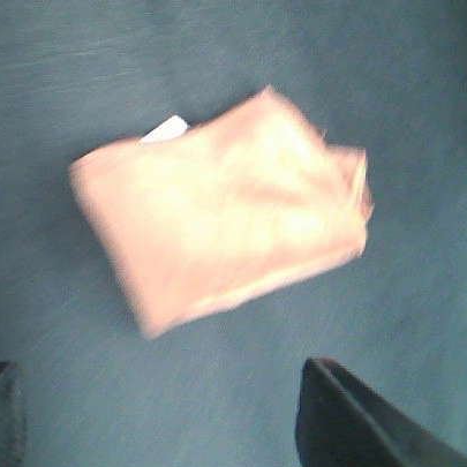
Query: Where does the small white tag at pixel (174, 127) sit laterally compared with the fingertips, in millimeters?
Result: Right: 14mm
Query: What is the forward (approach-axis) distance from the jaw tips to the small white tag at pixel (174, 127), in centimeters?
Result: Approx. 30.6cm
